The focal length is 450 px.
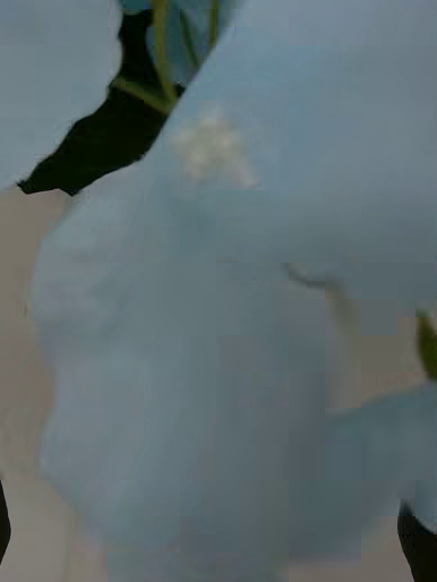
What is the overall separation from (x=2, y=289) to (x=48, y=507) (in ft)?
0.351

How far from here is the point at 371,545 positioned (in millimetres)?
160

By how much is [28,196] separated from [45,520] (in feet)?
0.500

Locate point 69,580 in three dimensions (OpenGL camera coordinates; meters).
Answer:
(-0.072, -0.140, -0.219)

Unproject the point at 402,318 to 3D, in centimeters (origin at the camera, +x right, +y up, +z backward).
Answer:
(5.2, -0.8, -13.1)

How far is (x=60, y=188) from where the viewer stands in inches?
5.73

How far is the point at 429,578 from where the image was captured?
0.286ft

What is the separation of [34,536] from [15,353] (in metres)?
0.100

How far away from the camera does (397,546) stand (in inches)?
6.19

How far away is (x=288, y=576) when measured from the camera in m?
0.177

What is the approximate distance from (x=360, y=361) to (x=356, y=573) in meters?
0.085

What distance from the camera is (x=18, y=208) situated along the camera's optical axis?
0.154m

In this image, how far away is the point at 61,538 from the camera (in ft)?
0.688

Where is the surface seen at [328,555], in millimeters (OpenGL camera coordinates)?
(40, -95, -168)

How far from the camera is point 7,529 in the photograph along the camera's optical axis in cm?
9.9

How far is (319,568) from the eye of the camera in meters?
0.171
